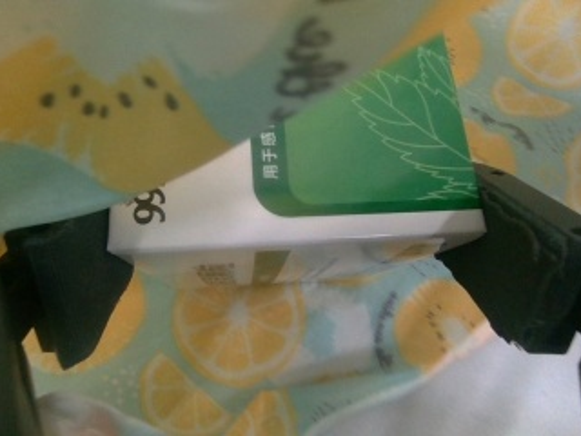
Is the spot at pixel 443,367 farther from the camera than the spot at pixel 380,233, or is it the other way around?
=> spot at pixel 443,367
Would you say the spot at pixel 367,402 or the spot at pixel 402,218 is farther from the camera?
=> spot at pixel 367,402
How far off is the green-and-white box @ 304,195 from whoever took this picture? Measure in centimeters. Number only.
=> 6.9
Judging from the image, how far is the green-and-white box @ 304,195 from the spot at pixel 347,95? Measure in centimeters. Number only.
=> 2.2
